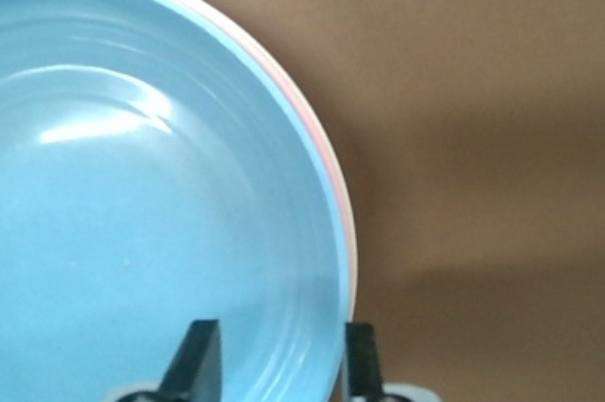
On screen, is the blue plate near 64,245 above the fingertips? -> Yes
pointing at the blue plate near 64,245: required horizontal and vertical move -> Left by 0.086m, up by 0.009m
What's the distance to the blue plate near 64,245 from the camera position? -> 0.233m
